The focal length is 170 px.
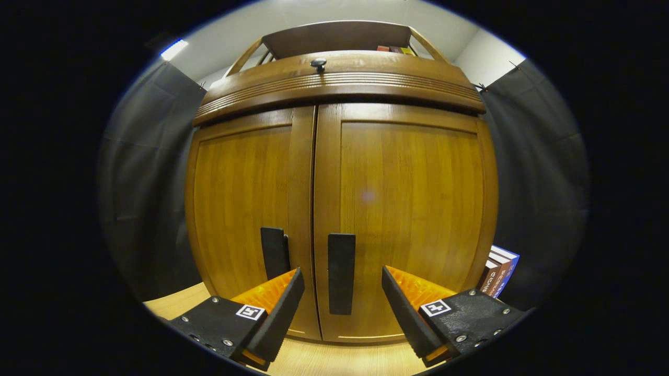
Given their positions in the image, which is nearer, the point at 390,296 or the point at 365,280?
the point at 390,296

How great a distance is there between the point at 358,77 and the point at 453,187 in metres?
0.237

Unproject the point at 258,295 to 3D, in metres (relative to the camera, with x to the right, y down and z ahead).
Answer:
(-0.054, 0.082, 0.086)

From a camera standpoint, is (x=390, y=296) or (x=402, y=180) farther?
(x=402, y=180)

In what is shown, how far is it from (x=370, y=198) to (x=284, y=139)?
0.159m

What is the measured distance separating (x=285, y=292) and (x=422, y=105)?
31.0 centimetres

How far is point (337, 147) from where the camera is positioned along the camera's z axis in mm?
220

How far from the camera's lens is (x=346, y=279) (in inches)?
7.79

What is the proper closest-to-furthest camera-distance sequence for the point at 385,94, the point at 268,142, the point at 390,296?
the point at 390,296 < the point at 385,94 < the point at 268,142

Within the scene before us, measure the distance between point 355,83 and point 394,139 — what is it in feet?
0.383

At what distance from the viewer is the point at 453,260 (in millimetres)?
196

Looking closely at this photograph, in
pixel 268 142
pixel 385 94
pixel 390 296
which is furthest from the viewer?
pixel 268 142

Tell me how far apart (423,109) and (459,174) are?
4.87 inches

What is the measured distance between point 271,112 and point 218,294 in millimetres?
458

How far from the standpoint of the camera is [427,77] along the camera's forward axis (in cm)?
18.3

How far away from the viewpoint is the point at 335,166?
0.221m

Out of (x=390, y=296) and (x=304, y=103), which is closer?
(x=390, y=296)

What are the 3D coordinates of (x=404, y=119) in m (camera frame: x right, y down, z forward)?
(0.099, -0.118, 0.207)

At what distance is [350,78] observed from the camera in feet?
0.667

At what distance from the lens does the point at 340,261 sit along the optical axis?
0.658ft

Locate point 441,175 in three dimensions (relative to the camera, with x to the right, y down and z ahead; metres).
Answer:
(0.149, -0.027, 0.201)

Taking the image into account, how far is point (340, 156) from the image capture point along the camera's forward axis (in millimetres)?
220

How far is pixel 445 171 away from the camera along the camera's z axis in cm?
20.0
